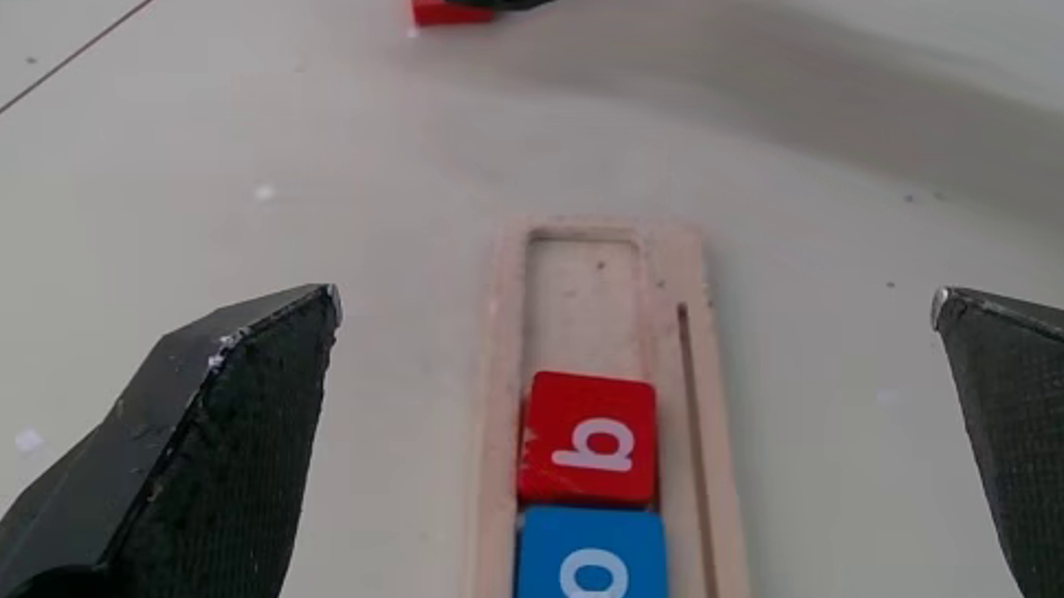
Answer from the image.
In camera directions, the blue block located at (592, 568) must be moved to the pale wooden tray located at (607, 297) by 0 inches right, 2 inches up and 2 inches forward.
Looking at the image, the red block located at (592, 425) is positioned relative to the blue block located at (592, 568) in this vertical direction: up.
